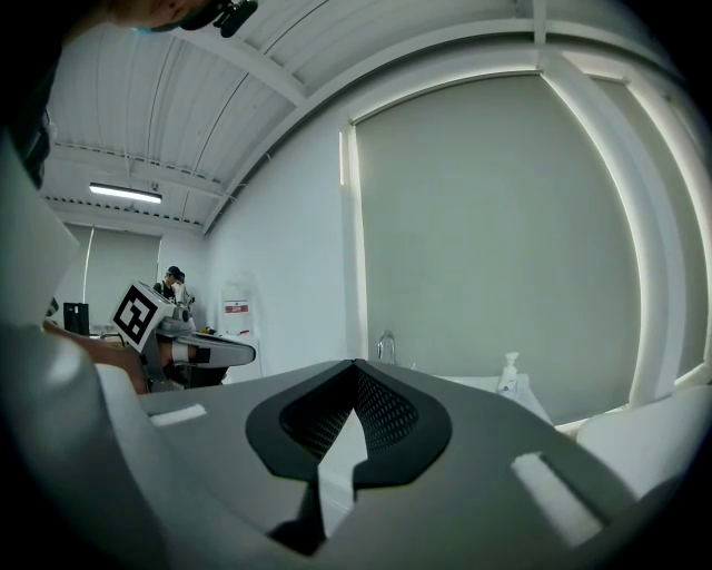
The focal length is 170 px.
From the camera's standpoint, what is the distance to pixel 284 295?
1092 mm

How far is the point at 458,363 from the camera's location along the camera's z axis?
64.3 centimetres

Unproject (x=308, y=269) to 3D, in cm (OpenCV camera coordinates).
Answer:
(-28.1, -7.0, 96.6)

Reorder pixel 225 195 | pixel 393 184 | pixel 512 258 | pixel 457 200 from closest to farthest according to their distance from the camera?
1. pixel 512 258
2. pixel 457 200
3. pixel 393 184
4. pixel 225 195

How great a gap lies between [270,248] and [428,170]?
3.965ft

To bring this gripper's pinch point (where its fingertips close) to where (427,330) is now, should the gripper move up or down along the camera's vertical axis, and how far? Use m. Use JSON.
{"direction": "down", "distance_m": 0.172}

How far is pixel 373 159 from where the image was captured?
0.95 metres

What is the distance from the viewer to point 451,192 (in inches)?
27.38

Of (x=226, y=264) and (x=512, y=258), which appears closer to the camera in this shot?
(x=512, y=258)

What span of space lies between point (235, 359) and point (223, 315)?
143.9cm

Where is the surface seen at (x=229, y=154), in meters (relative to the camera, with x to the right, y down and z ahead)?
(-1.507, -1.520, 1.423)

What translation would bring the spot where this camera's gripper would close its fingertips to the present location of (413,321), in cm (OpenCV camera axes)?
(28.1, 13.7, 67.0)

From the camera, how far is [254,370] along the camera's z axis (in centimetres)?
122.6

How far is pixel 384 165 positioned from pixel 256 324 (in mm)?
1575

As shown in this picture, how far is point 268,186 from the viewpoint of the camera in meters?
1.39

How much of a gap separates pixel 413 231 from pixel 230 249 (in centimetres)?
220.0

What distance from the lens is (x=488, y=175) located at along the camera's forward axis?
1.937 feet

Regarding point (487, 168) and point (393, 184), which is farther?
point (393, 184)

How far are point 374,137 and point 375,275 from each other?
3.164 ft

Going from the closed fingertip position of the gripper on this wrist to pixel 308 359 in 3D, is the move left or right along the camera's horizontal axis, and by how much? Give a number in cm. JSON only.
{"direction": "left", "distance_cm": 27.8}

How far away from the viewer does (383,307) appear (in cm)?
86.8

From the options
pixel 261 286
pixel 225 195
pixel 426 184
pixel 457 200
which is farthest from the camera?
pixel 225 195

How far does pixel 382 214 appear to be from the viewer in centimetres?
89.8

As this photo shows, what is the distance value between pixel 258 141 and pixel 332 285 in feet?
6.15

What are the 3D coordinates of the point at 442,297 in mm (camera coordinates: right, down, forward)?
(387, 72, 709)

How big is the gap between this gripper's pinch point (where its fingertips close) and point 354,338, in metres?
0.77

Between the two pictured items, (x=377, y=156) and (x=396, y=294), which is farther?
(x=377, y=156)
